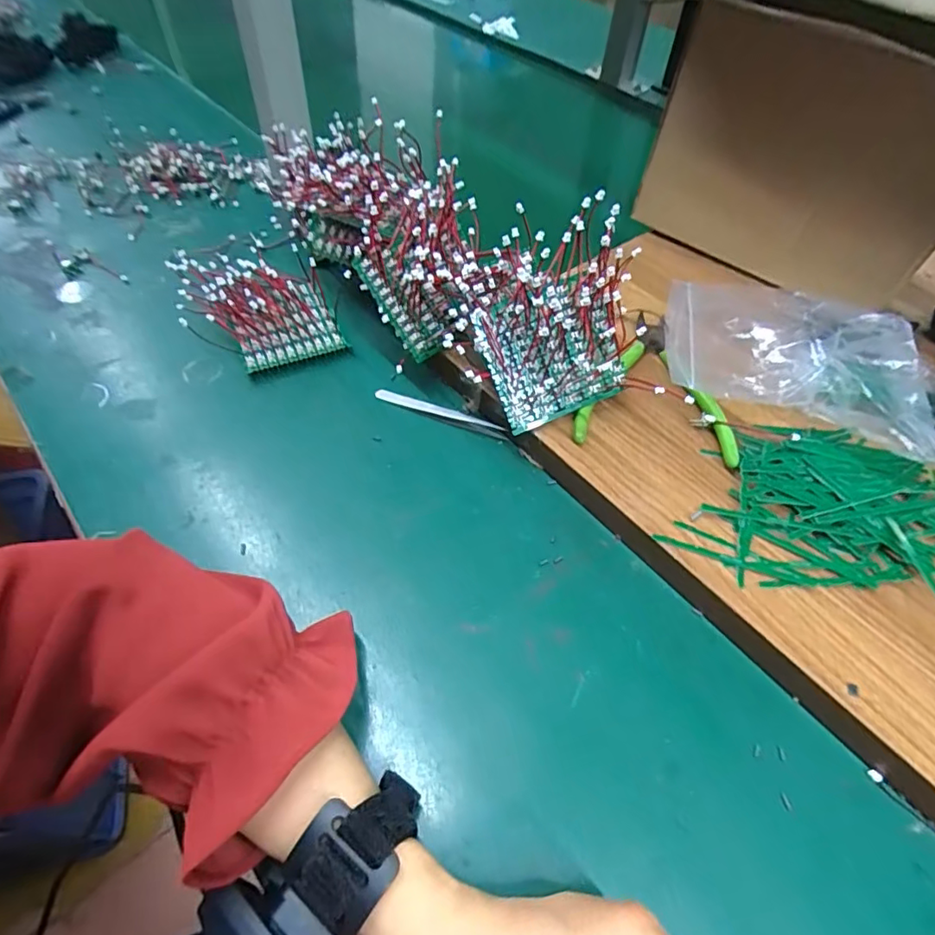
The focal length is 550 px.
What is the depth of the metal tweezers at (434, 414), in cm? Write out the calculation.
Edge pixels: (374, 392), (507, 434)
True size across the view ≈ 10.5 cm
Apparent size = sqrt((507 - 374)^2 + (434 - 392)^2) = 139 px
Distance from the camera = focal length * true size / apparent size = 550 * 10.5 / 139 = 41.5 cm
